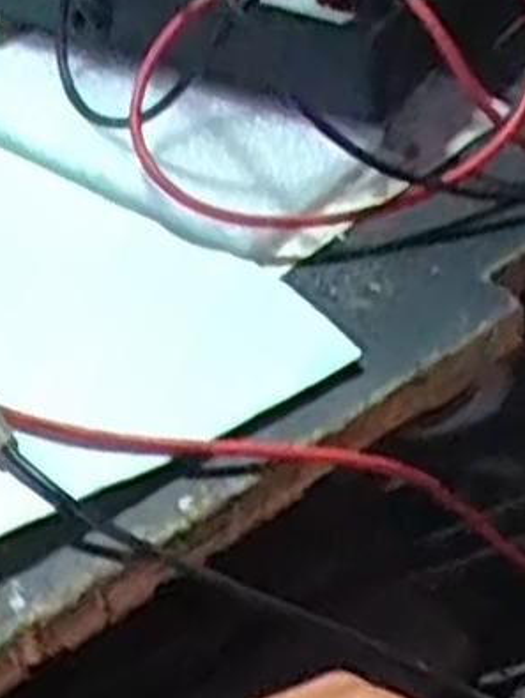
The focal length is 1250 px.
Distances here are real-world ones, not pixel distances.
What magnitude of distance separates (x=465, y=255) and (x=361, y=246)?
29 mm

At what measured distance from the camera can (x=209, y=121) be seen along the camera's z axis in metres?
0.38

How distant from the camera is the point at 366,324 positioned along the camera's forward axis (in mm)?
334

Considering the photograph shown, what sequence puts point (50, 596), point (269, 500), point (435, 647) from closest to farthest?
point (50, 596)
point (269, 500)
point (435, 647)

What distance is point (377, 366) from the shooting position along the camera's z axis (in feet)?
1.06

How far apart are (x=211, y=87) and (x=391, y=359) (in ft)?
0.38

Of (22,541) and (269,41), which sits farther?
(269,41)

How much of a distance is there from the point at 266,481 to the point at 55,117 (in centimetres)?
14.6

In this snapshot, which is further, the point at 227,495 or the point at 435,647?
the point at 435,647

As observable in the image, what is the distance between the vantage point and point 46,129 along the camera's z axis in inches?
15.19

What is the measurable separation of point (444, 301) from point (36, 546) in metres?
0.13

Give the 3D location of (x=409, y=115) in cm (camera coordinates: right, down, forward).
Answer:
(4.2, -6.7, 37.4)

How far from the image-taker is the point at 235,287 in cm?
34.7

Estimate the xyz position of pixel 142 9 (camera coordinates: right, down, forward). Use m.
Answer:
(-0.037, -0.103, 0.389)

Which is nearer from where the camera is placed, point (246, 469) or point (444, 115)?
point (246, 469)

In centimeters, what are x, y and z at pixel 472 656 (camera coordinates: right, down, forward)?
(7.6, 11.1, 45.3)

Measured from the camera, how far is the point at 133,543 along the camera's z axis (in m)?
0.29

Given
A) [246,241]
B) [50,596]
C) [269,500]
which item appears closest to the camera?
[50,596]

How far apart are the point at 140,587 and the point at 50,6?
0.671ft

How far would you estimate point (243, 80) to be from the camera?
38.2cm

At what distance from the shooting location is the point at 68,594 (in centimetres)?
27.9

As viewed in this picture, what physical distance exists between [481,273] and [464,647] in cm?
16.6

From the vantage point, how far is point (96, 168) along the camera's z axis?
0.37 meters
